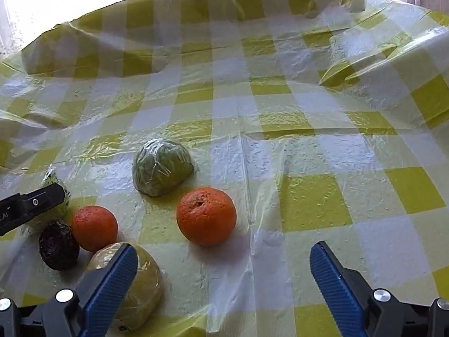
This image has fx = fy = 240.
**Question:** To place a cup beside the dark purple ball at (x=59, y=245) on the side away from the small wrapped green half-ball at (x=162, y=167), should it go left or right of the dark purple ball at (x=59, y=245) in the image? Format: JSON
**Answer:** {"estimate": "left"}

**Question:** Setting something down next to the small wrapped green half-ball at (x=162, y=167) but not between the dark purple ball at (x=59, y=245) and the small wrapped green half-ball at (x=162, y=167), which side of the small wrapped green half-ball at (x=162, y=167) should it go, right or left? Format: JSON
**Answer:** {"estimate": "right"}

